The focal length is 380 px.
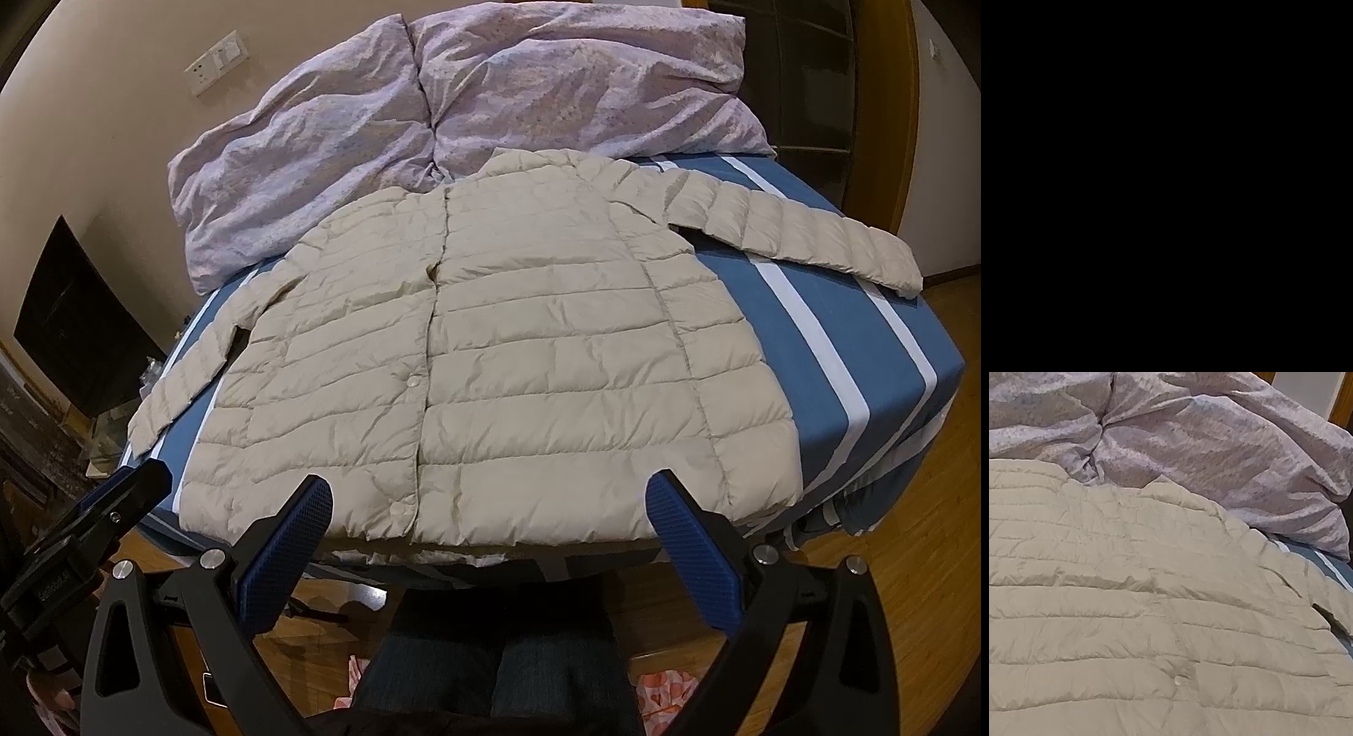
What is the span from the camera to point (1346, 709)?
36.3 centimetres

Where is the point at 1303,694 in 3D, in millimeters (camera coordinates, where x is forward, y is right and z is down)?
(351, 140, 132)

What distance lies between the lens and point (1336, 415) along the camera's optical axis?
0.892 metres

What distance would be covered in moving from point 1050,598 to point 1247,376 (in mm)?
595

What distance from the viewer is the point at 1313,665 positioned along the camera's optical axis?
15.72 inches

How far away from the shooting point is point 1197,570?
0.478 metres

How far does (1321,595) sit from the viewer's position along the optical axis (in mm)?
556

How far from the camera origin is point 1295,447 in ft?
2.368

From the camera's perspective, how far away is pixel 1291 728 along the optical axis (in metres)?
0.304

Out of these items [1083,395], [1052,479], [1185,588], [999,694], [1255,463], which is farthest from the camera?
[1255,463]

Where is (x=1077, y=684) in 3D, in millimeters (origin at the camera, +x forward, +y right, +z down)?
(256, -66, 93)

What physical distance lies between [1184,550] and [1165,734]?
313 millimetres

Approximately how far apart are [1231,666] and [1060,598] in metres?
0.170

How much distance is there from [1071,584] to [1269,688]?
0.215 metres

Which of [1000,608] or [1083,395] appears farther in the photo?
[1083,395]

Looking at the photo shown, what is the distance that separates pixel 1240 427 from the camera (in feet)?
2.218

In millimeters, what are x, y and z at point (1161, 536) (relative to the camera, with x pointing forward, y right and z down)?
(546, -13, -26)

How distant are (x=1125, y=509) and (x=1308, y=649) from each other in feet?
1.068

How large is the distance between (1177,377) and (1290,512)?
13.36 inches

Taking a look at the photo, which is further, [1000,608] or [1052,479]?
[1052,479]

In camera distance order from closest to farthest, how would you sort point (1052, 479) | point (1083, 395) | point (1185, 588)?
point (1185, 588)
point (1052, 479)
point (1083, 395)

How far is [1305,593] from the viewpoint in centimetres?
53.6

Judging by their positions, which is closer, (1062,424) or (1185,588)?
(1185,588)
